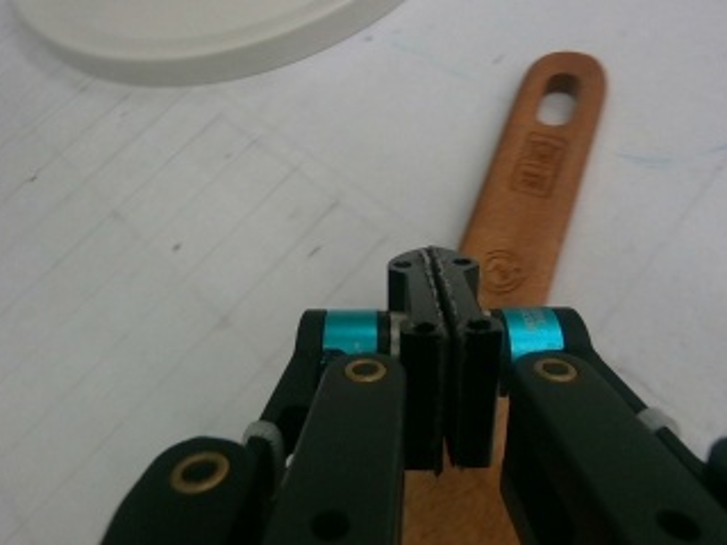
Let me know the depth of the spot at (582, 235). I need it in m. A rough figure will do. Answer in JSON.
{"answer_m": 0.13}
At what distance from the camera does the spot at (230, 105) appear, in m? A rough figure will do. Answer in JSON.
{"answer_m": 0.17}
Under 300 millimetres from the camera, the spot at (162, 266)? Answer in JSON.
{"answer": true}
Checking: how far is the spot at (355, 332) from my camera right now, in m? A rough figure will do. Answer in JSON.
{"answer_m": 0.08}
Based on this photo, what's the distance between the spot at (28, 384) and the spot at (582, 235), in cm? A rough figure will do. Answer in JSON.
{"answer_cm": 16}
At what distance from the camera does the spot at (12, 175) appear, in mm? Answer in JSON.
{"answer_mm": 179}
